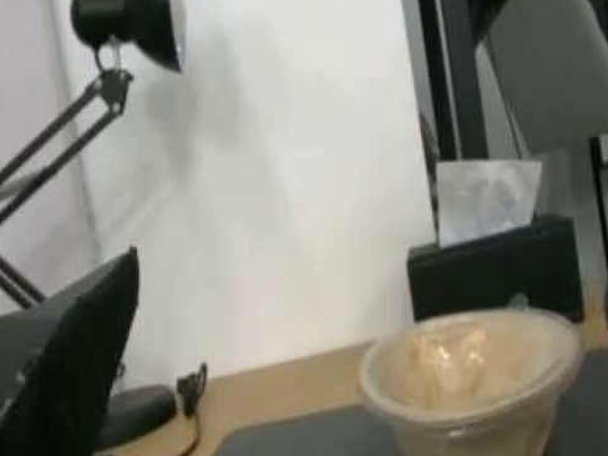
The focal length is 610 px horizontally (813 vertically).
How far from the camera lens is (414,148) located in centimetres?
89.2

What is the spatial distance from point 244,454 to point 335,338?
35.3 cm

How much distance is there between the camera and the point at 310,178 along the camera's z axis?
3.018ft

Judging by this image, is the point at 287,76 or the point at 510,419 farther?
the point at 287,76

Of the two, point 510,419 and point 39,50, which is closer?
point 510,419

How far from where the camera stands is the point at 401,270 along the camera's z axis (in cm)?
89.7

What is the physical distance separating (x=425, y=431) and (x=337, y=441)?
22.1cm

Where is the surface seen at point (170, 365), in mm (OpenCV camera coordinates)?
(-215, 167, 970)

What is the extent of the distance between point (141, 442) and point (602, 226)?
2.473 m

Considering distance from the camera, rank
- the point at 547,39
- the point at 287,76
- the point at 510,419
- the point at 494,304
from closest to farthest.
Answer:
the point at 510,419
the point at 494,304
the point at 287,76
the point at 547,39

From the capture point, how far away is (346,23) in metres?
0.905

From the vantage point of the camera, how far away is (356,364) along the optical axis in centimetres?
79.5

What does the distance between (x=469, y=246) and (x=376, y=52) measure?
29.0 cm

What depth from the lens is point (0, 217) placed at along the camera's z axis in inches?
31.43

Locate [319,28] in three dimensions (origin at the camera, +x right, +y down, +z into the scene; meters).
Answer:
(0.025, -0.222, 0.912)

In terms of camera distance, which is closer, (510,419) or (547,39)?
(510,419)

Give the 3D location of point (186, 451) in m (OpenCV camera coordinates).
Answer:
(-0.124, 0.177, 0.629)

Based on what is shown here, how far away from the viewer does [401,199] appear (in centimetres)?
89.6

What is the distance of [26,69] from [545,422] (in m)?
0.914

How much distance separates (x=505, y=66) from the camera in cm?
204.0

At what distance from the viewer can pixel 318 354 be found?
0.923m

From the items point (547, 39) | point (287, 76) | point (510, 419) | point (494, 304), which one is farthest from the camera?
point (547, 39)

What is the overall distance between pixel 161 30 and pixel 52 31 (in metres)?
0.324
